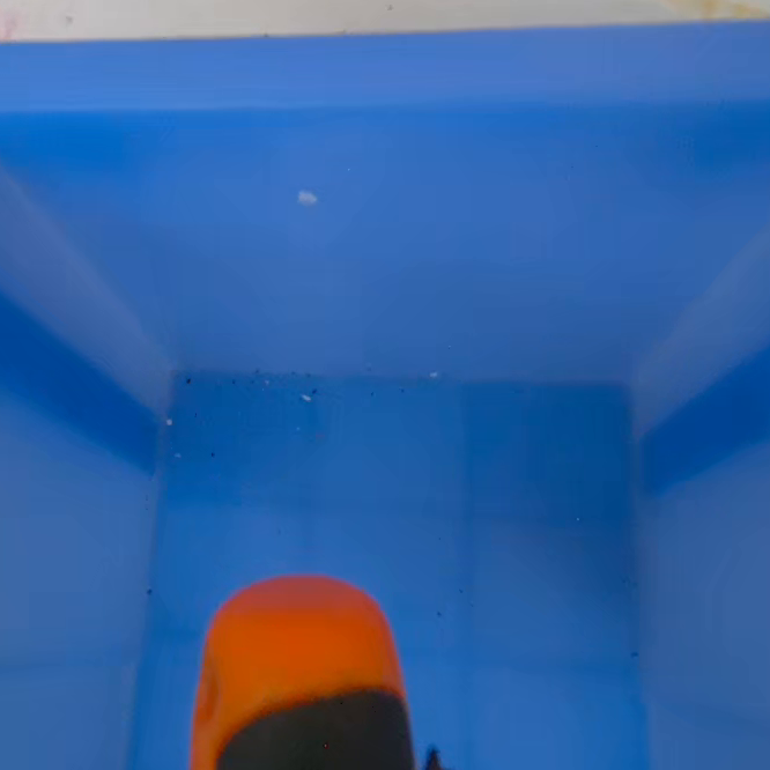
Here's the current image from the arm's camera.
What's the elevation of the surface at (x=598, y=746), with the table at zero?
It's 0 millimeters up.

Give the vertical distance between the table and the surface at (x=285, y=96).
Its height is 110 millimeters.

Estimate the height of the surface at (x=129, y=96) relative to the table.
Its height is 110 millimeters.

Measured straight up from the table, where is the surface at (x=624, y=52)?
It's 110 millimeters up.

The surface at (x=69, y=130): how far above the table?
It's 107 millimeters up.

